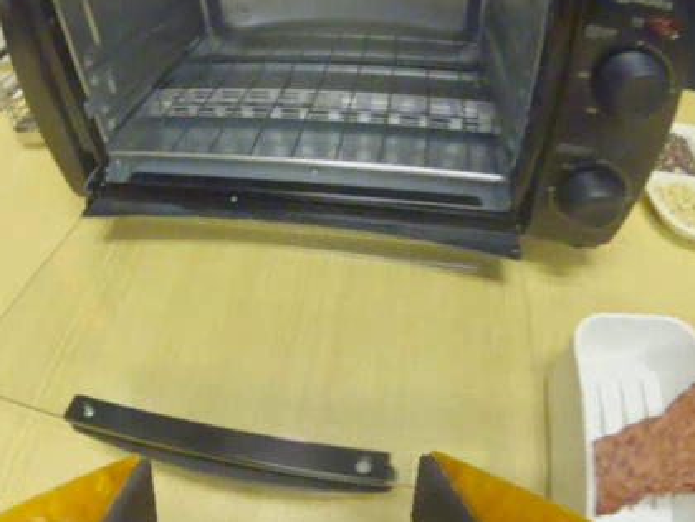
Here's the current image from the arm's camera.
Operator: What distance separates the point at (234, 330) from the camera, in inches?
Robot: approx. 11.1 in
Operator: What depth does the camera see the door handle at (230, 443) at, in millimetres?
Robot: approx. 185 mm
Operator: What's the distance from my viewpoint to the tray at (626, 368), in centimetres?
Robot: approx. 24.5 cm
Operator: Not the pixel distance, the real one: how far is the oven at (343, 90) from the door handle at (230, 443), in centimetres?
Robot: approx. 29.8 cm
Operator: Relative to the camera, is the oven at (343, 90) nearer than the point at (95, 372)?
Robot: no
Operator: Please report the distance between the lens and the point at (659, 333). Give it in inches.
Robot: approx. 9.0 in
